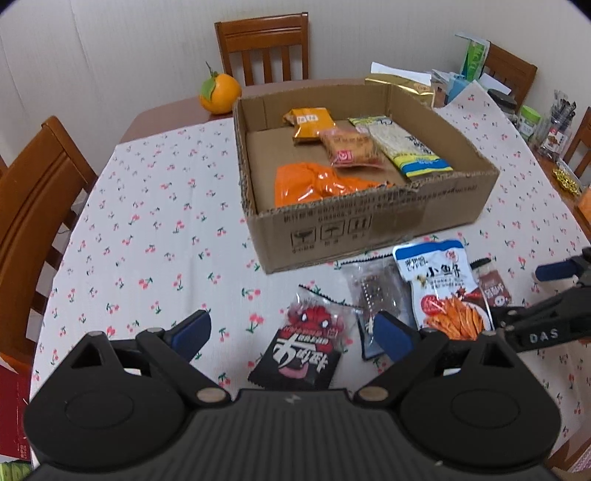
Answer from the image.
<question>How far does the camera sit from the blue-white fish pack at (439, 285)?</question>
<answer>Approx. 19.7 centimetres</answer>
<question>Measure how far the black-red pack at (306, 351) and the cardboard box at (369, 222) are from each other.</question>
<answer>Approx. 11.3 centimetres</answer>
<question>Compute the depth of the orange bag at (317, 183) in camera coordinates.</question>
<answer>Approx. 26.4 centimetres</answer>
